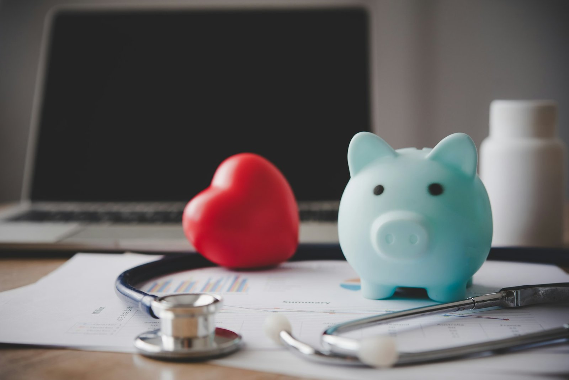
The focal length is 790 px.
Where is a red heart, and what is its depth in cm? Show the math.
Position in the image: (244, 215)
Edges: (205, 256), (281, 173)
Size in the image = √((281 - 205)² + (256 - 173)²) = 113 px
True size ≈ 6.9 cm
Depth = focal length · true size / size in the image = 790 · 6.9 / 113 = 48.2 cm
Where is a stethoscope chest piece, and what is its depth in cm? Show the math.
Position in the image: (187, 330)
Edges: (136, 338), (239, 334)
Size in the image = √((239 - 136)² + (338 - 334)²) = 103 px
True size ≈ 4.6 cm
Depth = focal length · true size / size in the image = 790 · 4.6 / 103 = 35.3 cm
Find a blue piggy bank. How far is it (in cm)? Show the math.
Position in the image: (414, 217)
Edges: (372, 133), (440, 301)
Size in the image = √((440 - 372)² + (301 - 133)²) = 181 px
True size ≈ 9.2 cm
Depth = focal length · true size / size in the image = 790 · 9.2 / 181 = 40.2 cm
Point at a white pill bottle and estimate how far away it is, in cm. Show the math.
Position in the image: (524, 173)
Edges: (519, 101), (530, 246)
Size in the image = √((530 - 519)² + (246 - 101)²) = 145 px
True size ≈ 9.6 cm
Depth = focal length · true size / size in the image = 790 · 9.6 / 145 = 52.3 cm
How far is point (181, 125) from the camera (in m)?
0.74
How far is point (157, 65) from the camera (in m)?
0.75
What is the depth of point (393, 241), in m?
0.39
